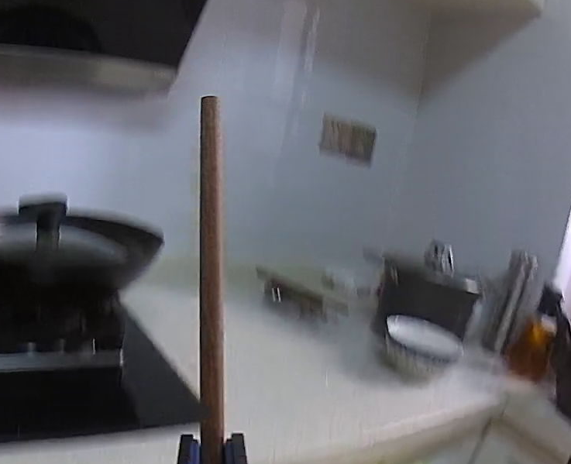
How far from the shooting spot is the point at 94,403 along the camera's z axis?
465 millimetres

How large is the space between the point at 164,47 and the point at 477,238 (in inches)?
32.60

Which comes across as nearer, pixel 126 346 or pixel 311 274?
pixel 126 346

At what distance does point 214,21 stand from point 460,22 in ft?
2.27

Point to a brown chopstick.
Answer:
[211,289]

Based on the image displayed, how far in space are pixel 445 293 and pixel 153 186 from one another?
0.59 m

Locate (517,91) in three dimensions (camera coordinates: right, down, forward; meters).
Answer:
(0.570, -0.367, 1.043)

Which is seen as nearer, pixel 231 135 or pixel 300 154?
pixel 231 135

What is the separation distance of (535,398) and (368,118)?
77.3 centimetres

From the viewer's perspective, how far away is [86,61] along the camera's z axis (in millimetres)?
709

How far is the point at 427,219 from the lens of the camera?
1261 mm

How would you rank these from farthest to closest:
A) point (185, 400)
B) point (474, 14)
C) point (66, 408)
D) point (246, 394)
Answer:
point (474, 14)
point (246, 394)
point (185, 400)
point (66, 408)

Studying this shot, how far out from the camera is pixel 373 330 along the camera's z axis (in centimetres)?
93.3

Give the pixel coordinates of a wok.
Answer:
[51, 249]

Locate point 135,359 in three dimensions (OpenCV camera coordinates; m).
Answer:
(-0.196, 0.164, 0.588)

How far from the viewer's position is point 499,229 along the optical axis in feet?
3.54

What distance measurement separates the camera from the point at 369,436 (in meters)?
0.54

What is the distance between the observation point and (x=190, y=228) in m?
1.01

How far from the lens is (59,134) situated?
80.5cm
